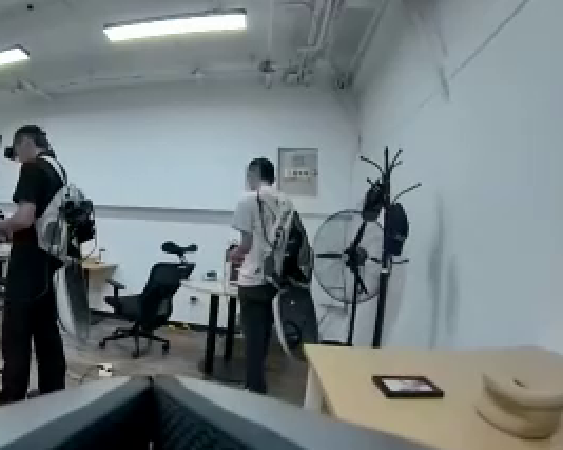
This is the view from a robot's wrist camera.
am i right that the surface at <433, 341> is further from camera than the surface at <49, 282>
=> Yes.
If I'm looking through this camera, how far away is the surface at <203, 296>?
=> 3.72 m.
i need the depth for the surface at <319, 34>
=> 2.99 m.
